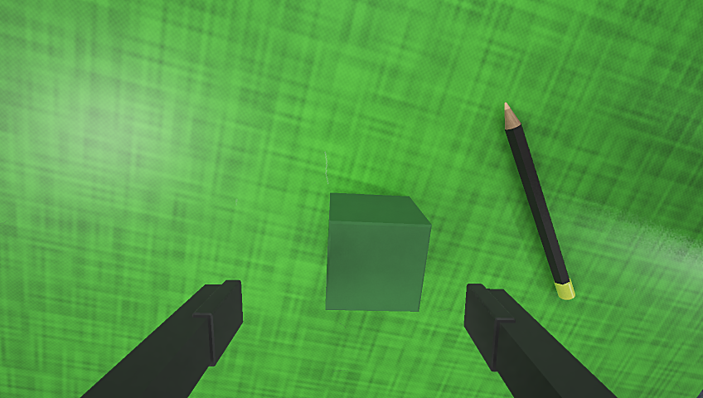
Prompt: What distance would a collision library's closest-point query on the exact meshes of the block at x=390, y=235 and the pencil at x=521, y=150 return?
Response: Approximately 6.6 centimetres

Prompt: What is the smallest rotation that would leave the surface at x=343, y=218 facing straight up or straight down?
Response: Approximately 88°

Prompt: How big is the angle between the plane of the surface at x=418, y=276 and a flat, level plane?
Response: Approximately 2°

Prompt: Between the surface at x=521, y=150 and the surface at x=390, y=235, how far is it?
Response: Approximately 9.8 centimetres

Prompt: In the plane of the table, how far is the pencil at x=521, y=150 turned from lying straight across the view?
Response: Approximately 64°

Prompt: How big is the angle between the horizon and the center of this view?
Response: Approximately 72°

